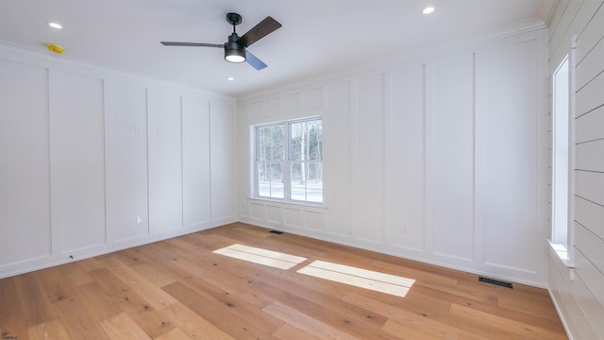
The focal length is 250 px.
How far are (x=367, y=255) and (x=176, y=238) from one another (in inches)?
130

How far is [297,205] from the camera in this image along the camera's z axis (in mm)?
4688

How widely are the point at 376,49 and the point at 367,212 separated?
90.0 inches

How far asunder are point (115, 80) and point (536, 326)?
5750 millimetres

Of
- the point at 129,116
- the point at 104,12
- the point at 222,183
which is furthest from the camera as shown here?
the point at 222,183

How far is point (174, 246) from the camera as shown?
408cm

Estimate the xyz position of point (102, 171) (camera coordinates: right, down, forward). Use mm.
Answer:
(-3003, 21, 3756)

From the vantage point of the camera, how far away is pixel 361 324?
2064 mm

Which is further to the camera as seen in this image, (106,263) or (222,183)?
(222,183)

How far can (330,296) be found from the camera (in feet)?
8.26

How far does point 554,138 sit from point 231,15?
10.8 ft

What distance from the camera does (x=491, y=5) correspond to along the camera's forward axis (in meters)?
2.32

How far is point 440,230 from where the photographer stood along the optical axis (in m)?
3.20

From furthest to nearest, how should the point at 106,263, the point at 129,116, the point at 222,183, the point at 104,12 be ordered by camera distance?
the point at 222,183, the point at 129,116, the point at 106,263, the point at 104,12

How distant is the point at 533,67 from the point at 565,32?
2.30 feet

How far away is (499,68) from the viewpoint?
9.22 ft

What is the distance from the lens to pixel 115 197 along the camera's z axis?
153 inches

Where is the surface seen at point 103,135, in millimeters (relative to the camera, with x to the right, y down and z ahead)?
(-2991, -519, 3758)

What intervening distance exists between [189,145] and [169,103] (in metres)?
0.83

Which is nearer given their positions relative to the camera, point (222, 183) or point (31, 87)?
point (31, 87)

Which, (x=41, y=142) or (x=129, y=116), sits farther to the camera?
(x=129, y=116)

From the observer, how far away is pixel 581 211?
164 cm

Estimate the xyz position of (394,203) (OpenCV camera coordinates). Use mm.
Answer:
(1318, 475, 3539)
